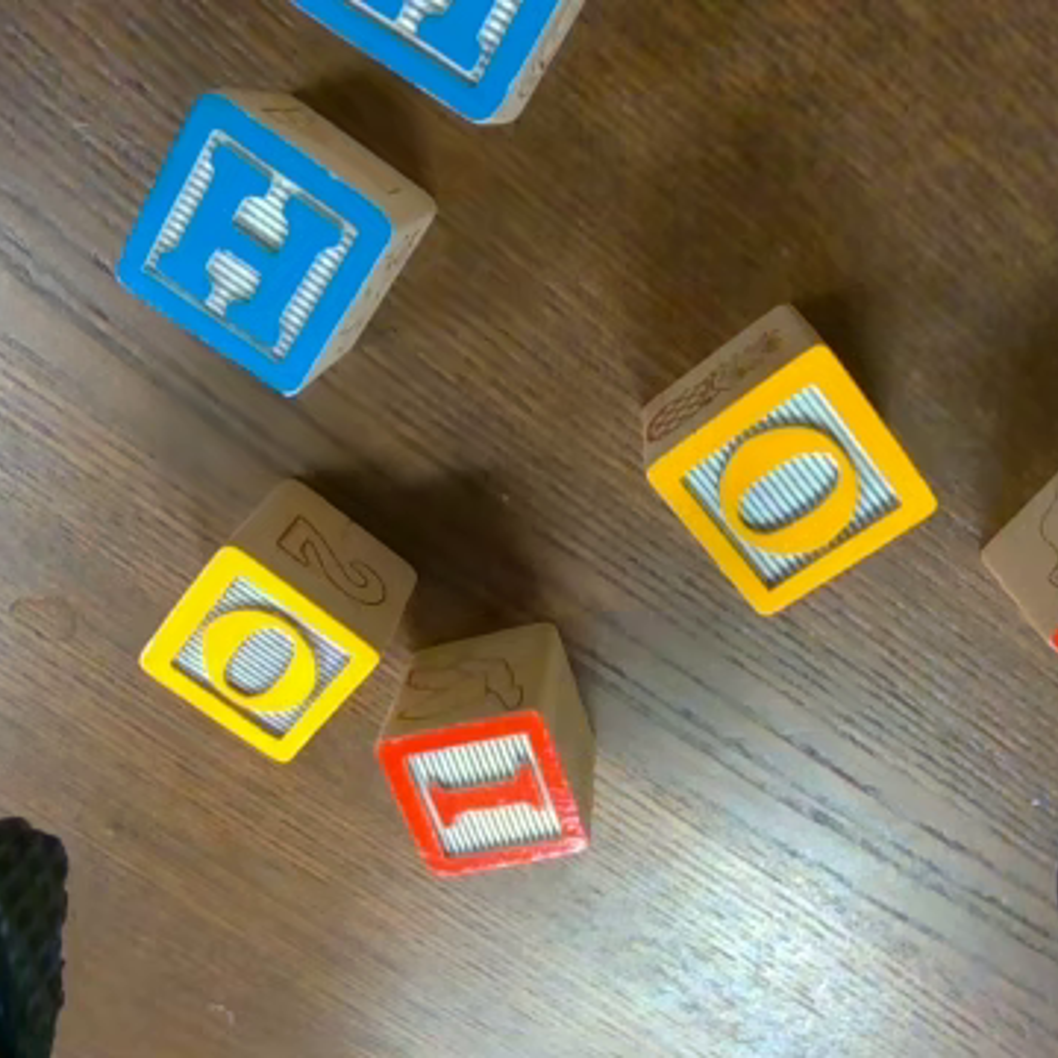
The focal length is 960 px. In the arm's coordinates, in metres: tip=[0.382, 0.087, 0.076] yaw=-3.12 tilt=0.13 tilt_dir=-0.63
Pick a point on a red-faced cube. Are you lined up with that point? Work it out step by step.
Red-faced cube: pixel (489, 745)
Where the gripper would land: (577, 547)
Gap right in the picture ≈ -0.013 m
Gap up in the picture ≈ -0.024 m
Picture right, in the arm's axes = (cos(yaw), sin(yaw)) = (cos(-3.12), sin(-3.12)) = (-1.000, -0.022)
Picture up, in the arm's axes = (-sin(yaw), cos(yaw)) = (0.022, -1.000)
Move = gap right × picture right + gap up × picture up = -0.013 × (-1.000, -0.022) + (-0.024) × (0.022, -1.000) = (0.012, 0.024) m
Goal = tip + move = (0.382, 0.087) + (0.012, 0.024) = (0.394, 0.111) m
Length of the move = √(0.012² + 0.024²) = 0.027 m
Lined up (within 0.02 m)? 0.027 ≥ 0.02, so no
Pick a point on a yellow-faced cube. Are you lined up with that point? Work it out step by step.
Yellow-faced cube: pixel (783, 474)
Where the gripper would land: (577, 547)
Gap right in the picture ≈ 0.030 m
Gap up in the picture ≈ 0.025 m
Picture right, in the arm's axes = (cos(yaw), sin(yaw)) = (cos(-3.12), sin(-3.12)) = (-1.000, -0.022)
Picture up, in the arm's axes = (-sin(yaw), cos(yaw)) = (0.022, -1.000)
Move = gap right × picture right + gap up × picture up = 0.030 × (-1.000, -0.022) + 0.025 × (0.022, -1.000) = (-0.029, -0.026) m
Goal = tip + move = (0.382, 0.087) + (-0.029, -0.026) = (0.353, 0.061) m
Length of the move = √((-0.029)² + (-0.026)²) = 0.039 m
Lined up (within 0.02 m)? 0.039 ≥ 0.02, so no
